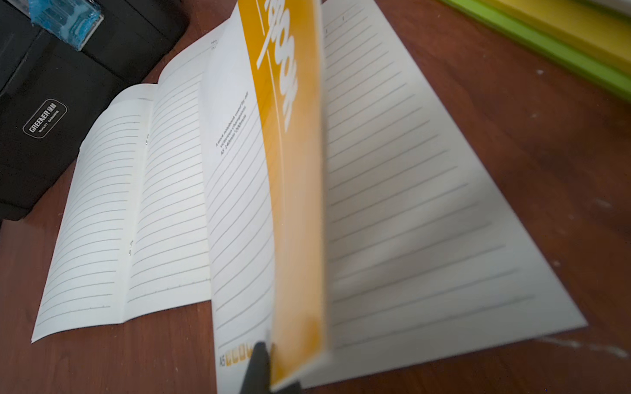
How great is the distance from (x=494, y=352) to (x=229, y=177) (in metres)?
0.152

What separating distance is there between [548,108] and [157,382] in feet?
0.750

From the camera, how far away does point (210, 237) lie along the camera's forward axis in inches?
7.05

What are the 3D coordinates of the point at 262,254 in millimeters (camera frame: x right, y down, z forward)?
(-30, 29, 155)

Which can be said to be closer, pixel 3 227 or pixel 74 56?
pixel 74 56

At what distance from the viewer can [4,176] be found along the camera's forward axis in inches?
12.52

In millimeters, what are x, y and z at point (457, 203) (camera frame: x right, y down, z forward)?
(54, 2, 124)

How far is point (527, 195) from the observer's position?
0.116 metres

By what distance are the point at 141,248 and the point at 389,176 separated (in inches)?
7.40

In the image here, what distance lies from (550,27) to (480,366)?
0.387ft

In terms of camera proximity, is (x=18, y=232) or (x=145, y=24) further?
(x=18, y=232)

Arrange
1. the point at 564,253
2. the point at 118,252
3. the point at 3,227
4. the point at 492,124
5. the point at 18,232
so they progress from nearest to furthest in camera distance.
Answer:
the point at 564,253, the point at 492,124, the point at 118,252, the point at 18,232, the point at 3,227

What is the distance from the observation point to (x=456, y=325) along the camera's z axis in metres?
0.111

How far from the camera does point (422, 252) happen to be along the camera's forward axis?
124 mm

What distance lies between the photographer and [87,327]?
0.710ft

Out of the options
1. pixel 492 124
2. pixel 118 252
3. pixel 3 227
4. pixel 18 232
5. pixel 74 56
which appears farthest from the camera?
pixel 3 227

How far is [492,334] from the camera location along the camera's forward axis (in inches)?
4.21

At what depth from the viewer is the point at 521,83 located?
129 millimetres

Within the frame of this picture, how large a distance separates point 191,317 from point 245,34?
170 millimetres

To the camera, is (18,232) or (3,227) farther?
(3,227)

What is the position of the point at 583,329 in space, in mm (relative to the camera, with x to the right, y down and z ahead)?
(77, 36, 99)

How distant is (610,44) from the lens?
0.362ft

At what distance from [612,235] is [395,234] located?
62 mm
